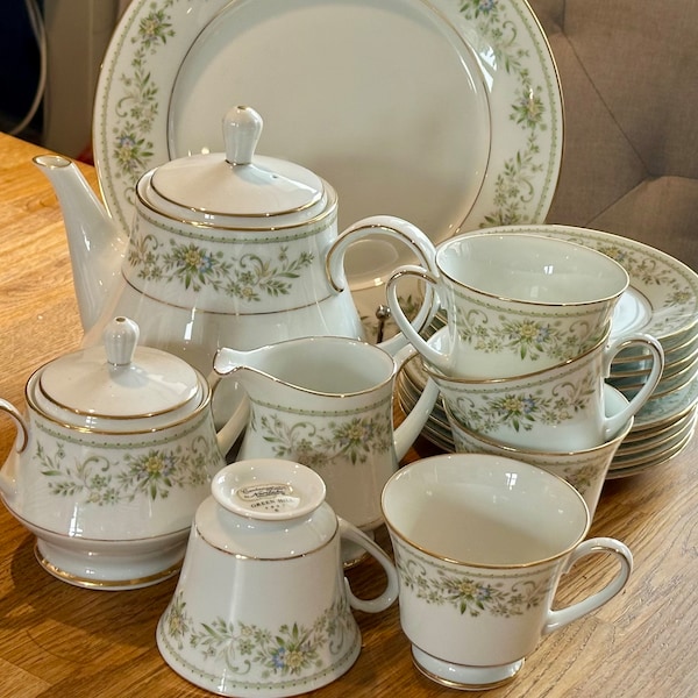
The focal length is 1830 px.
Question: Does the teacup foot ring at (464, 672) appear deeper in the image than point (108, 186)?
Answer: No.

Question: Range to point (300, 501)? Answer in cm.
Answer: 79.1 centimeters.

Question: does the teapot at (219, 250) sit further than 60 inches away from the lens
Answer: No.

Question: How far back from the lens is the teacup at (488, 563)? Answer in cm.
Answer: 80.8 centimeters.

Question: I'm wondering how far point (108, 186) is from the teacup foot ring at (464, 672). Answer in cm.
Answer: 39.0 centimeters.

